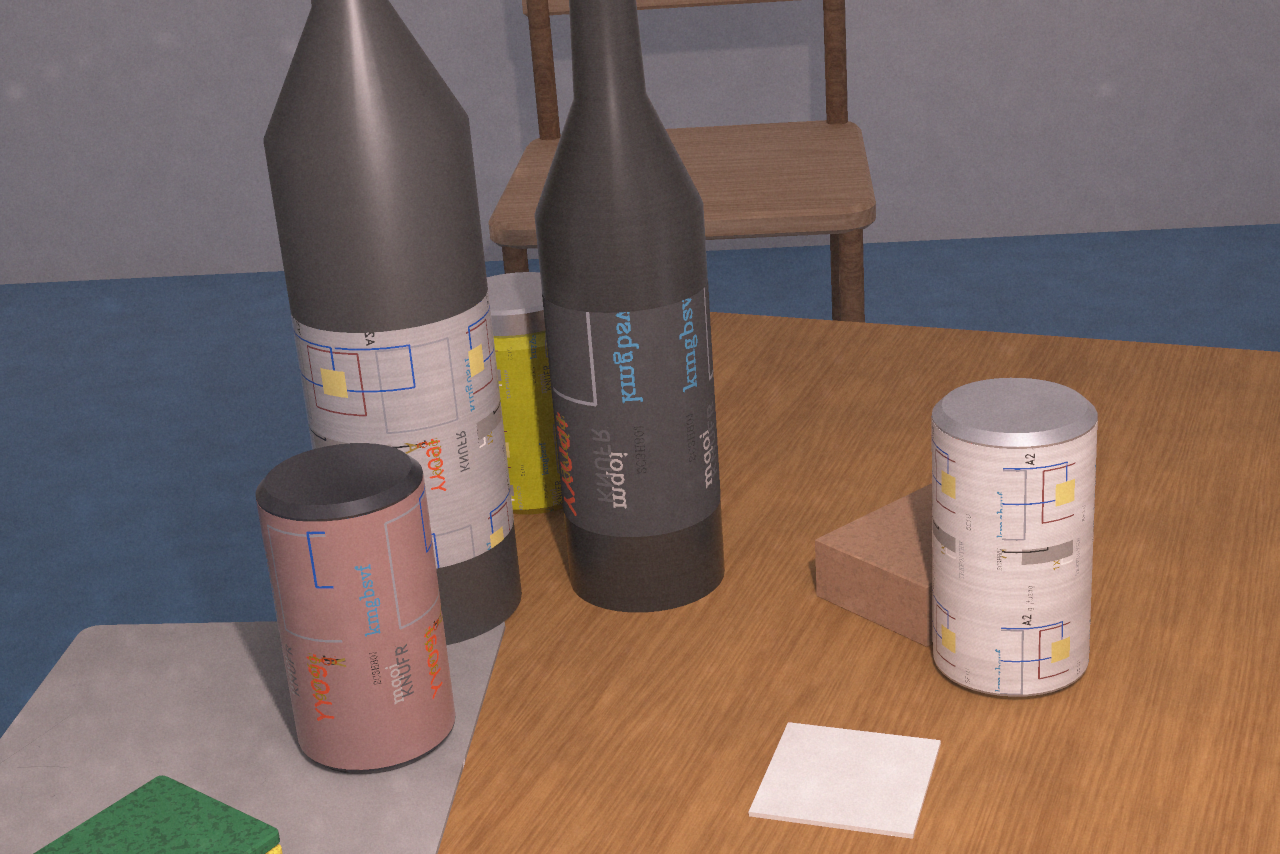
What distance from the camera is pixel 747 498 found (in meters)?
0.922

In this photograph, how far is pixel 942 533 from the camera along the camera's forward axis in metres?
0.715

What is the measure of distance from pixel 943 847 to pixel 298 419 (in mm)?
2144

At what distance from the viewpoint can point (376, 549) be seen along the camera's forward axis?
0.666m

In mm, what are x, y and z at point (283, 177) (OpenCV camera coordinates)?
(-149, -104, 723)

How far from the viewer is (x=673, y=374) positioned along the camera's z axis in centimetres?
77.5

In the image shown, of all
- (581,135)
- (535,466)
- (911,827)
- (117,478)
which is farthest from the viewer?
(117,478)

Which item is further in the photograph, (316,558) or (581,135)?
(581,135)

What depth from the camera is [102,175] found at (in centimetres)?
334.0

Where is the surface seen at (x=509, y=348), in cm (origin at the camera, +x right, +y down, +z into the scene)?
(-6.6, -4.0, 88.0)

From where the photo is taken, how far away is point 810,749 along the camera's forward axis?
700 millimetres

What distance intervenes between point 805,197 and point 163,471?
110.1cm

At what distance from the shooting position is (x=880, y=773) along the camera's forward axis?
68.1cm

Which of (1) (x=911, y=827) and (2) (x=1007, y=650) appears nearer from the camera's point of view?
(1) (x=911, y=827)

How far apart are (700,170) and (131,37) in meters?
1.578

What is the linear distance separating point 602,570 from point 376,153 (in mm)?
227

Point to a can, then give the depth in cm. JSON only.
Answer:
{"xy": [357, 606], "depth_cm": 67.1}

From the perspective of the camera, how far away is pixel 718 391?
106.2cm
